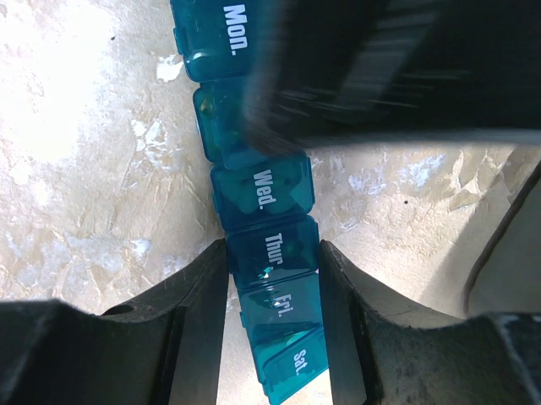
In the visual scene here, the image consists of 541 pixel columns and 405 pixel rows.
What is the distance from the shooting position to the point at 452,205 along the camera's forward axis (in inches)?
7.30

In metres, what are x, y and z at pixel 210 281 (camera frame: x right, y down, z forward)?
(-0.020, 0.022, 0.100)

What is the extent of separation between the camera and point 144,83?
127mm

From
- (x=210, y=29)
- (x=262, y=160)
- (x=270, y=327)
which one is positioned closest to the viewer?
(x=210, y=29)

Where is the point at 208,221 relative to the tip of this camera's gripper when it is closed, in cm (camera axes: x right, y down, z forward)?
(-3.0, -1.2, 0.3)

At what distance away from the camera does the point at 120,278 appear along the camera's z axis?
5.95 inches

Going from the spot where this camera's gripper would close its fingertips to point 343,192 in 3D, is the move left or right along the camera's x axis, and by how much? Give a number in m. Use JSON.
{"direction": "right", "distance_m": 0.034}

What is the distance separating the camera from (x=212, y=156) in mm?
123

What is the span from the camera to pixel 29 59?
11.6 cm

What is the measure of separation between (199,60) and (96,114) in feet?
0.162

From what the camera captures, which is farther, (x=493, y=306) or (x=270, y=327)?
(x=493, y=306)

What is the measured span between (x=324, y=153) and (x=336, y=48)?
9.0 centimetres

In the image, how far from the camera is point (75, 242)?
0.462ft

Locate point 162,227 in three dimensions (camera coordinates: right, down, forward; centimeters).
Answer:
(-5.1, 0.9, 14.8)

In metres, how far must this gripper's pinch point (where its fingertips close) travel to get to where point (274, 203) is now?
0.026

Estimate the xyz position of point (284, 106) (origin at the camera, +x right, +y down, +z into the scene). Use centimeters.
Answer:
(0.2, -2.5, 8.4)

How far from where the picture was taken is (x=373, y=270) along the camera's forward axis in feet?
0.612

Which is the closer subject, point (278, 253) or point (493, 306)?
point (278, 253)

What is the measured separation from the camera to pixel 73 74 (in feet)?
0.395

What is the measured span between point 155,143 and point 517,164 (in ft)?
0.637

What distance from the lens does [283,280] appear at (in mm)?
143

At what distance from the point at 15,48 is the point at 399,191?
0.564 feet

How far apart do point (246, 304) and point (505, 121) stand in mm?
114

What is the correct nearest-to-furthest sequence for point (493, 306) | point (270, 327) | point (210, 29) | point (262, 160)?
point (210, 29), point (262, 160), point (270, 327), point (493, 306)

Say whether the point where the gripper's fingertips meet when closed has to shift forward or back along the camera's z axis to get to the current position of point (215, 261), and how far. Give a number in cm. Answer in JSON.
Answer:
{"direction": "back", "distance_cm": 3.6}

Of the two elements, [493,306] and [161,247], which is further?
[493,306]
